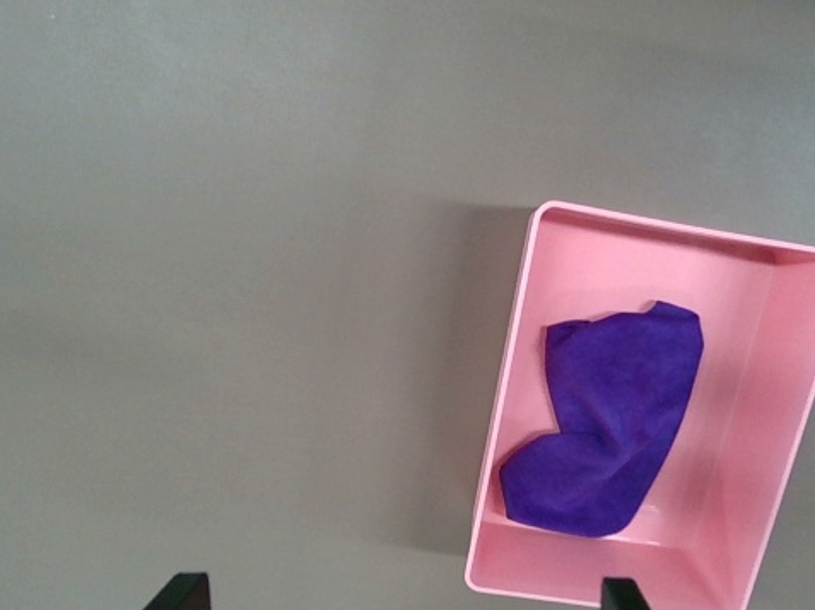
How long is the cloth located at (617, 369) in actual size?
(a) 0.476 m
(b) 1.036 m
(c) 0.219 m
(c)
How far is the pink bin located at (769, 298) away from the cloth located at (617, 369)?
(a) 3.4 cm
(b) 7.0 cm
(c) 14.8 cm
(c)
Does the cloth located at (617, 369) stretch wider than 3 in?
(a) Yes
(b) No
(a)
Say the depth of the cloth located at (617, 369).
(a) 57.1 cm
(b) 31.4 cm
(a)
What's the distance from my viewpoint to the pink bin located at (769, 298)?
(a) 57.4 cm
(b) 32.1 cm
(a)
